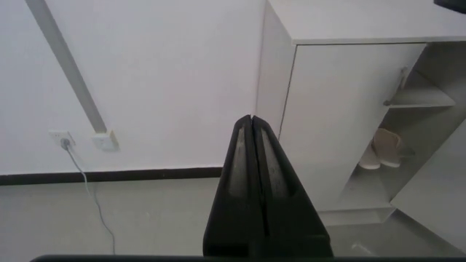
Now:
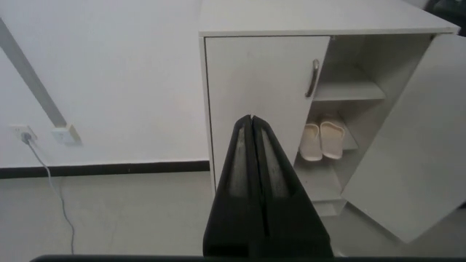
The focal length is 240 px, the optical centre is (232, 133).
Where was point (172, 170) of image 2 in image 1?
[208, 176]
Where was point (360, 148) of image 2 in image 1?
[416, 156]
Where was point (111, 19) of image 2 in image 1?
[167, 23]
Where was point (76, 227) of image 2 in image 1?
[115, 234]
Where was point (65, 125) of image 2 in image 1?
[105, 131]
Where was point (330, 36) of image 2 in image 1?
[427, 43]
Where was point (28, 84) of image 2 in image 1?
[76, 90]
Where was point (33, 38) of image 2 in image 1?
[86, 44]
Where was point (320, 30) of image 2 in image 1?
[417, 38]
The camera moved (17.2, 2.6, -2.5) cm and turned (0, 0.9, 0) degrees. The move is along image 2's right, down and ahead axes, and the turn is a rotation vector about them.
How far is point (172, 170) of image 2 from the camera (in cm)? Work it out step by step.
In image 1: (208, 176)
Lens distortion: small
Without the rotation = (208, 176) rotated by (0, -0.9, 0) degrees = (204, 176)
Disparity in x = 204 - 172 = 32 px
Pixels from centre = 204 - 232 = -28 px
Depth = (focal length · move right - pixels from centre · move ahead) / disparity = (240 · 17.2 - (-28) · (-2.5)) / 32 = (4128 - 70) / 32 = 4058 / 32 = 126.8 cm
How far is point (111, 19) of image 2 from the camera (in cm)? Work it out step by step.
In image 1: (167, 23)
Lens distortion: small
Without the rotation = (167, 23) rotated by (0, -0.9, 0) degrees = (163, 23)
Disparity in x = 163 - 111 = 52 px
Pixels from centre = 163 - 232 = -69 px
Depth = (focal length · move right - pixels from centre · move ahead) / disparity = (240 · 17.2 - (-69) · (-2.5)) / 52 = (4128 - 172.5) / 52 = 3955.5 / 52 = 76.1 cm
